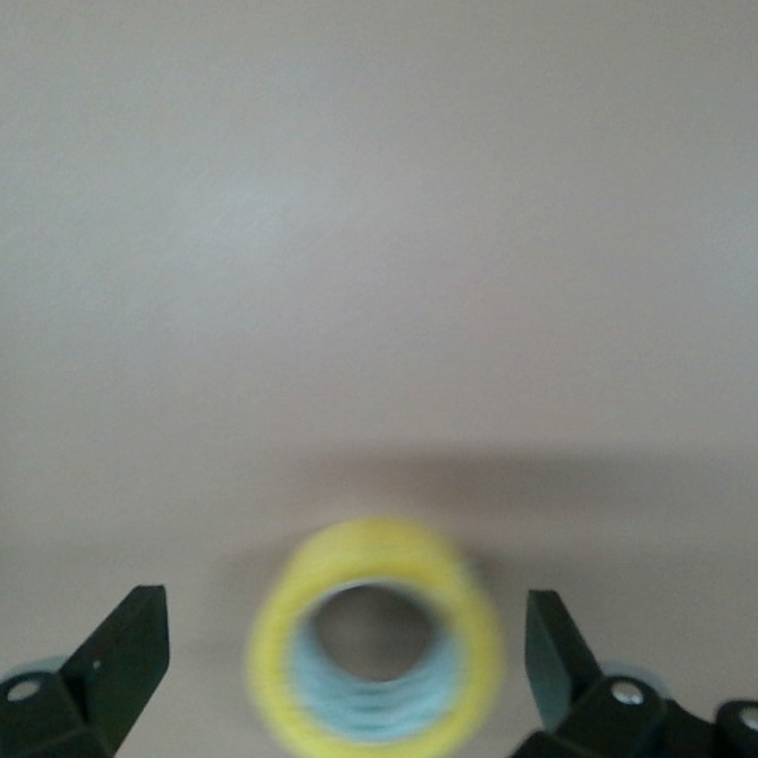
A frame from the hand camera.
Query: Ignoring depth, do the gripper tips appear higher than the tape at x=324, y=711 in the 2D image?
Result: yes
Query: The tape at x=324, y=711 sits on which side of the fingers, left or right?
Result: left
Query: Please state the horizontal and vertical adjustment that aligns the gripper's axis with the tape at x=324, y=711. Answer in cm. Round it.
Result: left: 2 and down: 10
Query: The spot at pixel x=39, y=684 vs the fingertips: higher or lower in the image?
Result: lower
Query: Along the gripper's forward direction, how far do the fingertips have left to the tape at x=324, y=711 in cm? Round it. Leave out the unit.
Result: 10
